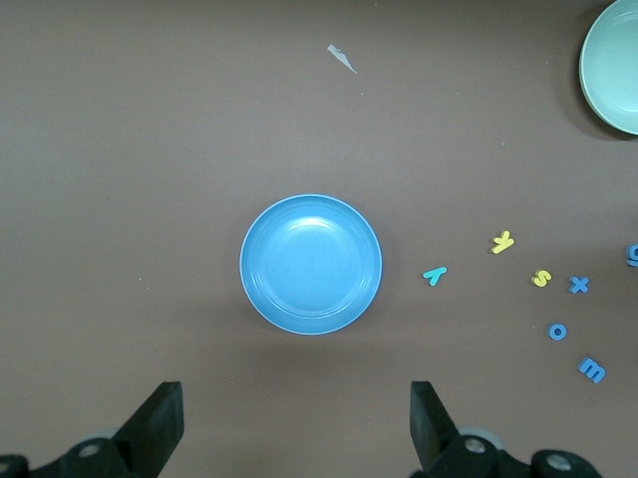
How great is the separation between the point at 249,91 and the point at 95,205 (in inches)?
10.85

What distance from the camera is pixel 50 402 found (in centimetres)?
56.8

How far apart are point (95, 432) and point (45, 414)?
7.7 cm

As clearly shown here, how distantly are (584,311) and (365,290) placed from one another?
33.5cm

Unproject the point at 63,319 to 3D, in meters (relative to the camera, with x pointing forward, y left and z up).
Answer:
(0.561, 0.379, -0.111)

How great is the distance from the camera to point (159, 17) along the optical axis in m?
0.535

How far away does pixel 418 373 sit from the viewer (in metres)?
0.576

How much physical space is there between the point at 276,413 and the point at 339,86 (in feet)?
1.601

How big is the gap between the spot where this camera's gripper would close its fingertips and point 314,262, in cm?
39.4

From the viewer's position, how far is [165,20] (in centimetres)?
53.5

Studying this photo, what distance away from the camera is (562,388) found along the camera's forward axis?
0.581 meters

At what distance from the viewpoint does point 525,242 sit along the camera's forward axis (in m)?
0.566

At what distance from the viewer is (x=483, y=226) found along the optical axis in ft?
1.848

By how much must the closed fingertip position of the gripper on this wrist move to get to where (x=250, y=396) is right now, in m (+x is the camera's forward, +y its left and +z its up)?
(0.409, 0.096, -0.166)

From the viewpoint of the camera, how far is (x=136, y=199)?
55.1 centimetres

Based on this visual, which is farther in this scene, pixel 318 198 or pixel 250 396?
pixel 250 396

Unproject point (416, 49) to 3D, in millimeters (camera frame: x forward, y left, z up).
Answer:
(544, -133, 276)

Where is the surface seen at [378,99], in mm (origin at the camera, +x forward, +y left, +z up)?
(548, -80, 206)

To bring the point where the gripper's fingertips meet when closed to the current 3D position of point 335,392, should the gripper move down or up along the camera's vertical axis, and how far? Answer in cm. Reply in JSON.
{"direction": "down", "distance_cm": 16.1}

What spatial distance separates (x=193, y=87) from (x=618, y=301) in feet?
2.292

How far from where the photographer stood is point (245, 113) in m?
0.546

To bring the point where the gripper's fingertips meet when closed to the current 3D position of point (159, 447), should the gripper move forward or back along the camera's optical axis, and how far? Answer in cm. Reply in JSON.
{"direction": "back", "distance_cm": 3.6}

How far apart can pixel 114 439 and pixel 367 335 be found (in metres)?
0.481
